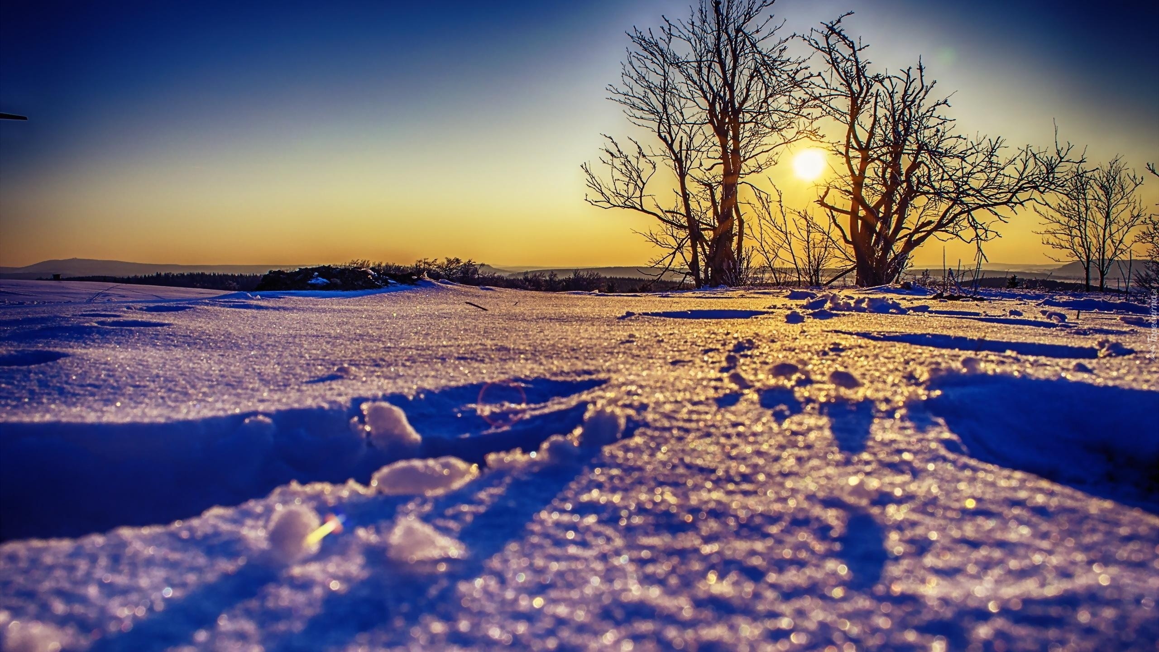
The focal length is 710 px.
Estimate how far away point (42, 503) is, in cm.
56.1
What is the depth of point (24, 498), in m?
0.561
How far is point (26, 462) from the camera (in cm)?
57.3
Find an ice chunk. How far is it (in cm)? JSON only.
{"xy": [423, 476], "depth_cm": 52.6}
